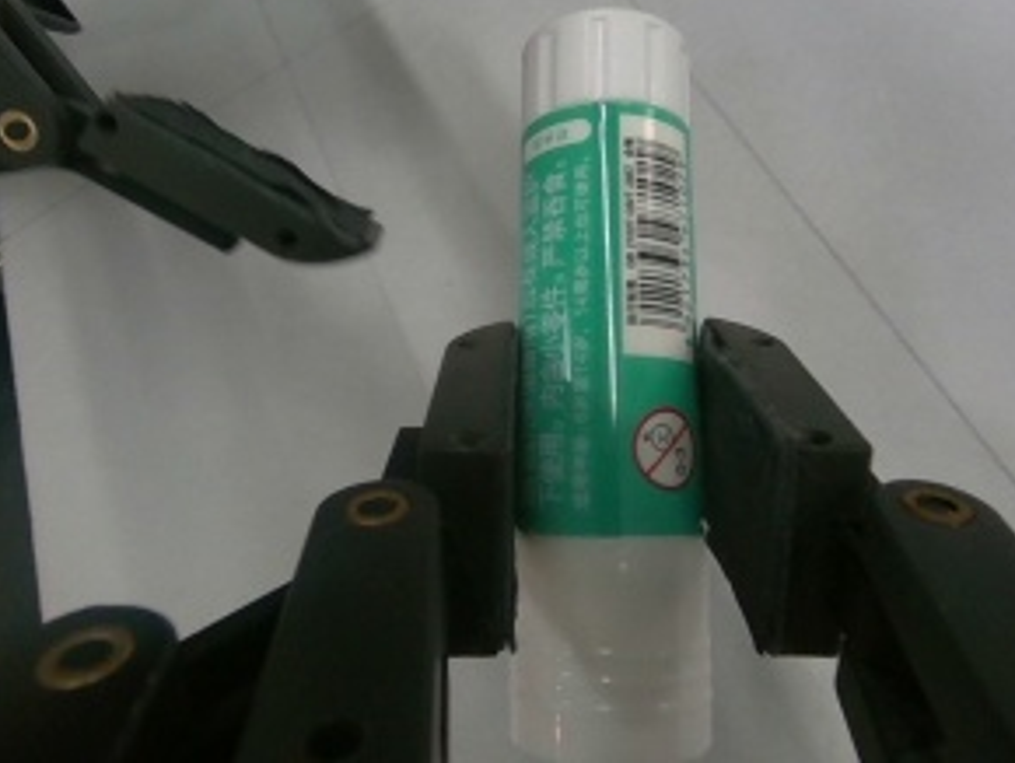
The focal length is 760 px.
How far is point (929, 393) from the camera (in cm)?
14.4
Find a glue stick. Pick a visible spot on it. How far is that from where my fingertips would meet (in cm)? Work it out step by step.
Where the fingertips would meet: at (601, 385), depth ≈ 11.2 cm
Glue stick: at (610, 666), depth ≈ 7.8 cm
Forward = object depth - fingertip depth = 7.8 - 11.2 = -3.4 cm
Right of the fingertips ≈ -0.2 cm
Down from the fingertips ≈ 2.7 cm
Total distance = sqrt(forward^2 + right^2 + down^2) = sqrt((-3.4)^2 + (-0.2)^2 + 2.7^2) = 4.3 cm
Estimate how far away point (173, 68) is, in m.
0.240
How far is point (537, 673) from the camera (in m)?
0.080
